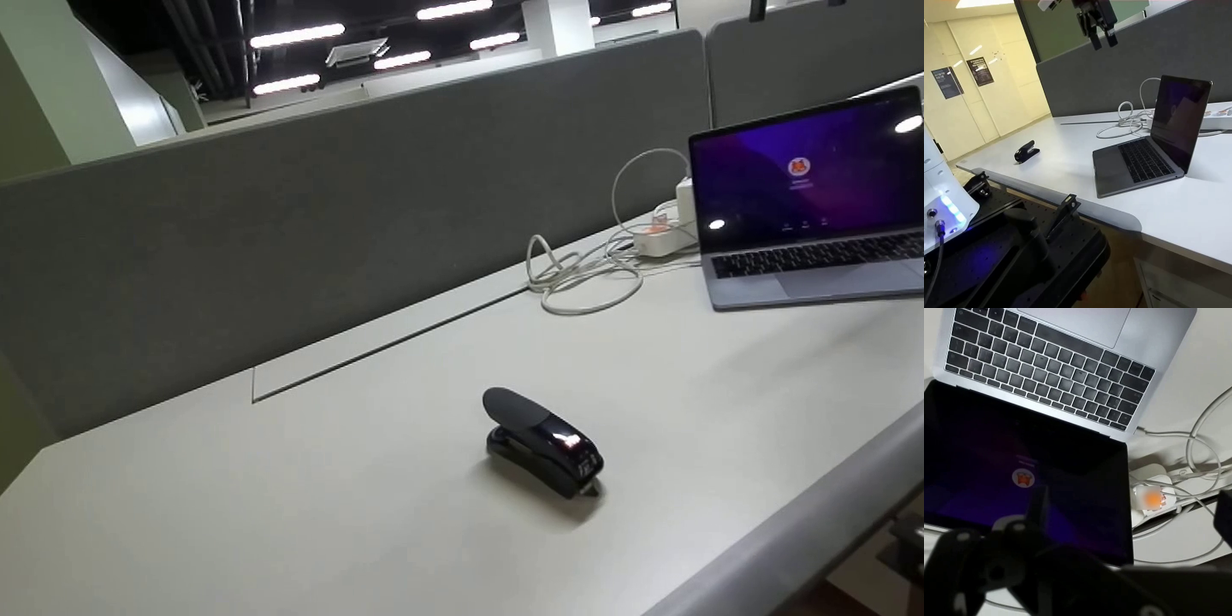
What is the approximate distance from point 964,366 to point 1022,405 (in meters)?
0.09

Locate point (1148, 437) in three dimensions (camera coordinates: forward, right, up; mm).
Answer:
(507, 113, 39)

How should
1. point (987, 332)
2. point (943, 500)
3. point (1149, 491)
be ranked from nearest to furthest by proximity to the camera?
point (943, 500)
point (987, 332)
point (1149, 491)

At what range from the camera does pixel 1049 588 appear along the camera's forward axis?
3.81 inches

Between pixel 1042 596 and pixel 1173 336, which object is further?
pixel 1173 336

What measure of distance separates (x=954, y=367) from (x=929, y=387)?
0.140 feet

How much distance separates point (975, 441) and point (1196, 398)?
0.33 m

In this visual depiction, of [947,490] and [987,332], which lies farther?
[987,332]

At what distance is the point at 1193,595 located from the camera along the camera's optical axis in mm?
86

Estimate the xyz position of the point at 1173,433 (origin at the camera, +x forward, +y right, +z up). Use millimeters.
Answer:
(505, 152, 45)

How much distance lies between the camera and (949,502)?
336 millimetres

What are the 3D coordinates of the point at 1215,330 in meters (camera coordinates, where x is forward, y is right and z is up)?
(0.431, 0.187, 0.179)

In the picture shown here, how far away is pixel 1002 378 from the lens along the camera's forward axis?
0.43 m

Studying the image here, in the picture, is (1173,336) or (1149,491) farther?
(1149,491)

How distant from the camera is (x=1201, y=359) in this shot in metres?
0.45

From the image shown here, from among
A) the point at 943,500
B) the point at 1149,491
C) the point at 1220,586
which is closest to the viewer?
the point at 1220,586

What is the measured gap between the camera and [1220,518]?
15.8 centimetres

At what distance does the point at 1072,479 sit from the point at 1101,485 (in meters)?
0.04

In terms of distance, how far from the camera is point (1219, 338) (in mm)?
437

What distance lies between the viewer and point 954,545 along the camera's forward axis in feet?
0.33

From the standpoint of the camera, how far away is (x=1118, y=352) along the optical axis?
429 mm

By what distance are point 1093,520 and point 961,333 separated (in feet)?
0.96

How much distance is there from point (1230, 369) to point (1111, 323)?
0.632 ft
